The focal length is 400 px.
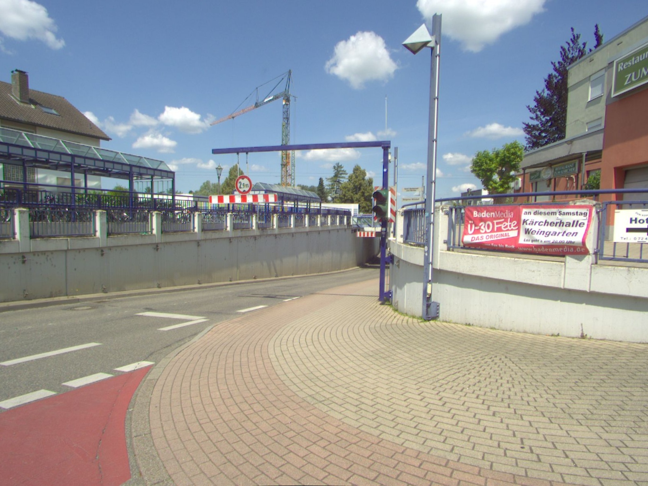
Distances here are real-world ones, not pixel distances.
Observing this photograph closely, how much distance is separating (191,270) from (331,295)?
6.81 meters

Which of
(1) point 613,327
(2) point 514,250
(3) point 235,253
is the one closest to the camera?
(1) point 613,327

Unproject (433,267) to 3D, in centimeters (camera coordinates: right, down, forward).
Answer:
(210, 45, 782)

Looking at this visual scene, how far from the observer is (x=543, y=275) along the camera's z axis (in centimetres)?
593

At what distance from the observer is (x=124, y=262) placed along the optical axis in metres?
13.9

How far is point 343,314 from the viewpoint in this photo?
388 inches

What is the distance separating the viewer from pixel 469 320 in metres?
7.07

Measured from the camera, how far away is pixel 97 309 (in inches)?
409

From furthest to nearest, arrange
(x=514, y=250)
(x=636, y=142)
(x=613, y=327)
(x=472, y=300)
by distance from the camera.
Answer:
1. (x=636, y=142)
2. (x=472, y=300)
3. (x=514, y=250)
4. (x=613, y=327)

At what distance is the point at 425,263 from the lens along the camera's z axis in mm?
7843

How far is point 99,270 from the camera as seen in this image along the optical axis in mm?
12937

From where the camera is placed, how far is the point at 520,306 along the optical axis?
6.28 m

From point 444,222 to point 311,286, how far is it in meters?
13.6

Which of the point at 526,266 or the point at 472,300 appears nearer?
the point at 526,266

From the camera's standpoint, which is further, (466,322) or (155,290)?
(155,290)

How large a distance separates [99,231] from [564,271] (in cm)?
1294

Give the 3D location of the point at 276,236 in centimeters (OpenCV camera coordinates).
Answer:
(-305, -40, 2499)

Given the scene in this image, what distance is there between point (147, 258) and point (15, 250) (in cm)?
490

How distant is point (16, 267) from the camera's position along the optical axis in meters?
10.4

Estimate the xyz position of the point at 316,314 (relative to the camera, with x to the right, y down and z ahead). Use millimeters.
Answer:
(-201, 1684, 9679)

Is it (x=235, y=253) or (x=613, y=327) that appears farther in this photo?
(x=235, y=253)

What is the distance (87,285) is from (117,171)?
6.85m

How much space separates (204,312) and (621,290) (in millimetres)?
8864
